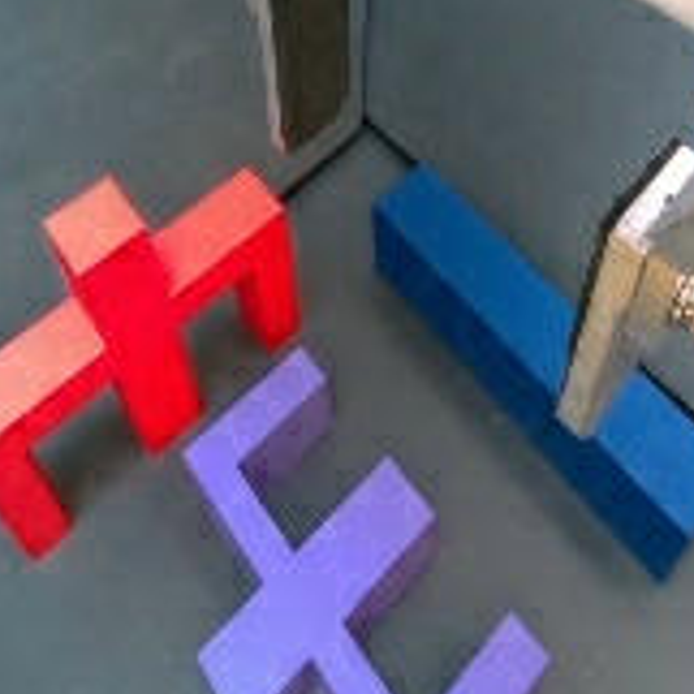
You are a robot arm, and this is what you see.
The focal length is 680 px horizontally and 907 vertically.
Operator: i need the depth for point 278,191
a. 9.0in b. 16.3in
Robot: b
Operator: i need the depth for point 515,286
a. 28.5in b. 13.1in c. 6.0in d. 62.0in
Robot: b
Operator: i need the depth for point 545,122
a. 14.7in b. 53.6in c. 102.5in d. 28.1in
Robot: a
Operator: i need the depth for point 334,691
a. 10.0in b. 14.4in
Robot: a
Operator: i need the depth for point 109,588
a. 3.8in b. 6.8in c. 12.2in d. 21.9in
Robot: c
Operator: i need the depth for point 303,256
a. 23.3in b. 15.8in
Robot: b
